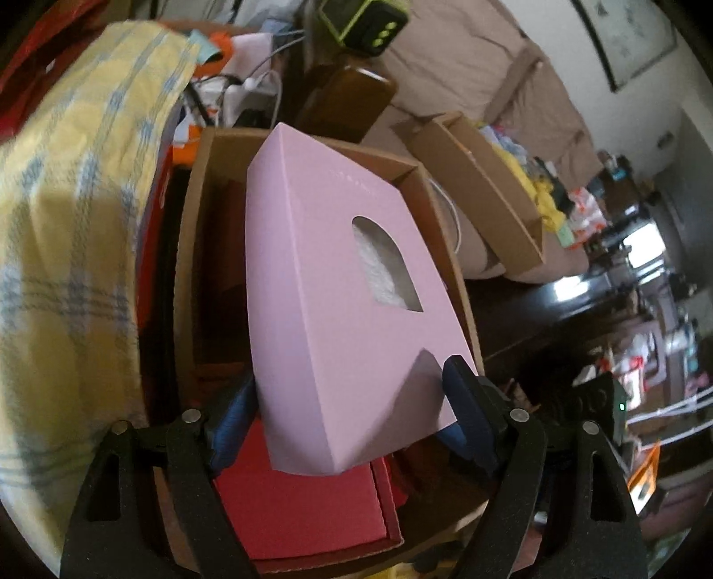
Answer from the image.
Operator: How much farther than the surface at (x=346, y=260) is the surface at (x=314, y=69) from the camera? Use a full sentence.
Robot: Along the optical axis, the surface at (x=314, y=69) lies beyond the surface at (x=346, y=260) by 105 millimeters.
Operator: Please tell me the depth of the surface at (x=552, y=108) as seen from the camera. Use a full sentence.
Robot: The estimated depth of the surface at (x=552, y=108) from the camera is 730 millimeters.
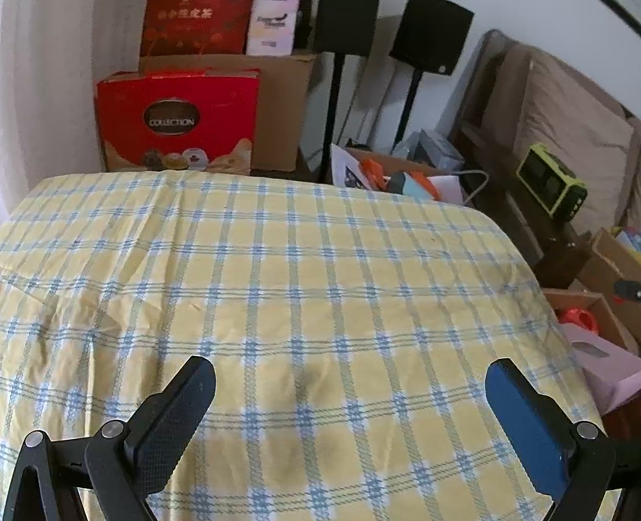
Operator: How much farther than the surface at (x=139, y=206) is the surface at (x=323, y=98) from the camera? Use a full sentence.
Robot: Along the optical axis, the surface at (x=323, y=98) lies beyond the surface at (x=139, y=206) by 652 millimeters.
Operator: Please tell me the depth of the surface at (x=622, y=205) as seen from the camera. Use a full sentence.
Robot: The estimated depth of the surface at (x=622, y=205) from the camera is 825 millimeters.
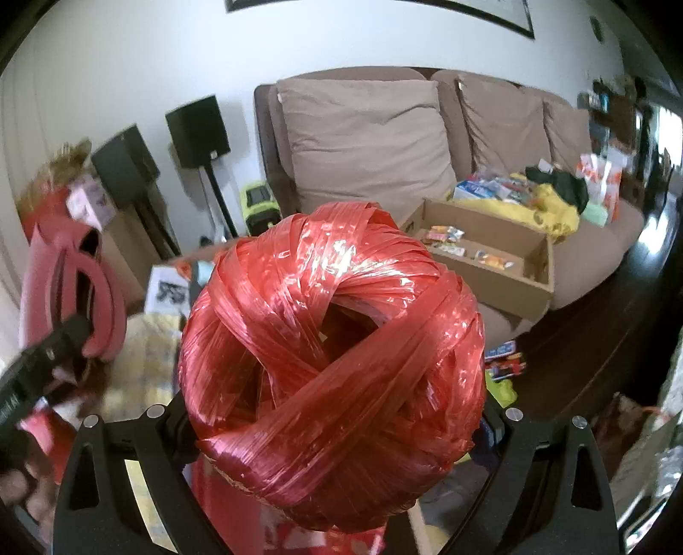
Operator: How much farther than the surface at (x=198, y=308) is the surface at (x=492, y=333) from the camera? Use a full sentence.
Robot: Along the optical axis, the surface at (x=492, y=333) lies beyond the surface at (x=198, y=308) by 394 millimeters.
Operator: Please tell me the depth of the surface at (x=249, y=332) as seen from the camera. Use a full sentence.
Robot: The estimated depth of the surface at (x=249, y=332) from the camera is 61 millimeters.
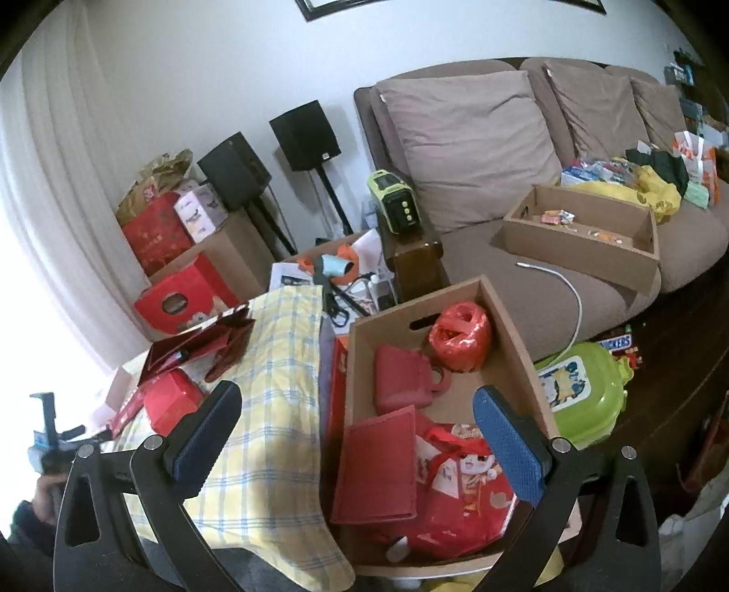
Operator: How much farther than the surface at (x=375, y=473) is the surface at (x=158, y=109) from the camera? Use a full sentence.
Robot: Along the optical axis, the surface at (x=158, y=109) lies beyond the surface at (x=375, y=473) by 510 millimeters.
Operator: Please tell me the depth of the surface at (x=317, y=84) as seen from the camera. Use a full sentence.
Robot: The estimated depth of the surface at (x=317, y=84) from the camera is 831 millimeters.
